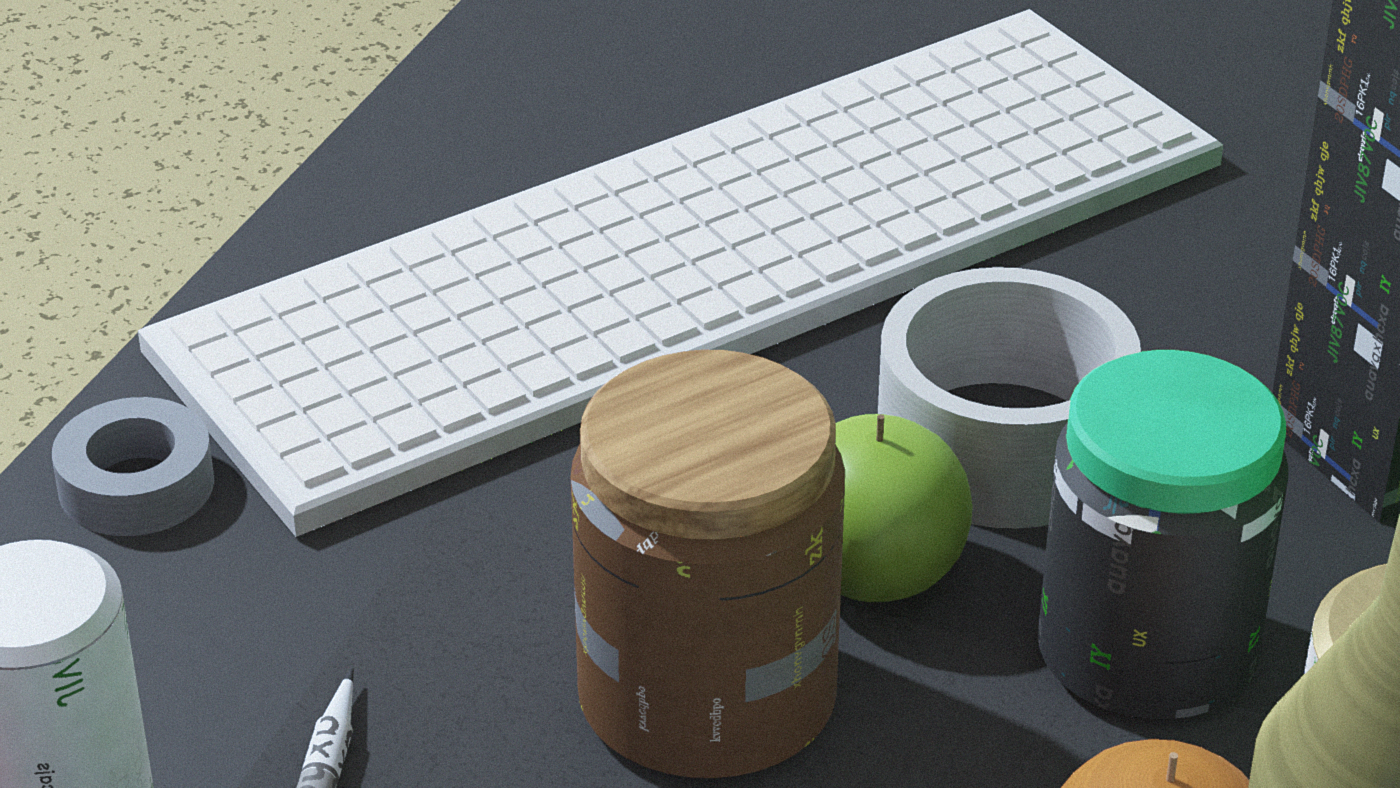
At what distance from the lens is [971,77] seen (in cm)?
126.9

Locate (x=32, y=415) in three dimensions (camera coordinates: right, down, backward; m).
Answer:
(-0.534, 0.017, -2.370)

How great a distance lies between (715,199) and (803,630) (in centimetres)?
30.6

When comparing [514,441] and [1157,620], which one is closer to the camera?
[1157,620]

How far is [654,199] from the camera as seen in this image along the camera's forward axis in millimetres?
1196

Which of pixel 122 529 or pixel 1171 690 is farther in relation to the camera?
pixel 122 529

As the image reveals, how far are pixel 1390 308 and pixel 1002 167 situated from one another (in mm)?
234

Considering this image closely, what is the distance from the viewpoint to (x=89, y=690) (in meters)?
0.834

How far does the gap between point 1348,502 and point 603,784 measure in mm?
302

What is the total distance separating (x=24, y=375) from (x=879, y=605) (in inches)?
59.52

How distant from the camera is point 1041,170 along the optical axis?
47.76 inches

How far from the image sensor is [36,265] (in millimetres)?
2531

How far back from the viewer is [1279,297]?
117.3 cm

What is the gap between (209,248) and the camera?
100.41 inches

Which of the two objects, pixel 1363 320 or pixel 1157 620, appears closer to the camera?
pixel 1157 620

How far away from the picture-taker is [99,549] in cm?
105.4

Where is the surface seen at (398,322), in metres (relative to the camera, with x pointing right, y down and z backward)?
(-0.116, -0.027, -1.136)

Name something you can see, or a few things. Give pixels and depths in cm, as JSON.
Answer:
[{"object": "jar", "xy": [1163, 534], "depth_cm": 92.9}]
